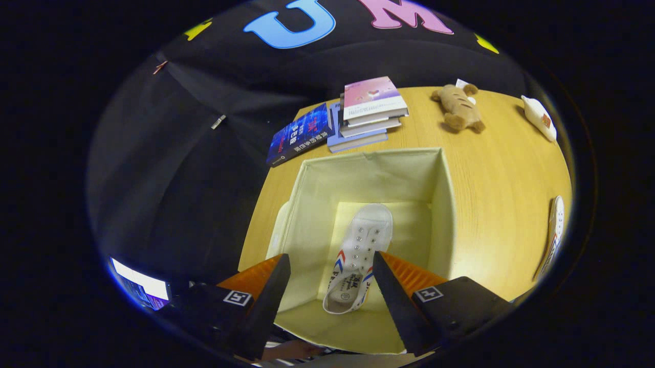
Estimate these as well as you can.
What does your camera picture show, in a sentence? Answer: It shows my gripper over an open, pale yellow box holding a white shoe, on a wooden table with books and a plush toy.
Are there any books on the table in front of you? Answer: Yes, there's a stack of them.
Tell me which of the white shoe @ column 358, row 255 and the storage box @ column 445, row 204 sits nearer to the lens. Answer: storage box
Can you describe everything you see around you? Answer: I'm looking through a wide, round view at a light wooden table with an open, pale yellow box on it, and a white shoe with coloured stripes lies inside the box. A stack of books and a brown plush toy sit beyond the box, and more white items are near the table's right edge. Black fabric hangs behind the table with large colourful letters on it, and my gripper's two jaws reach in from the bottom.
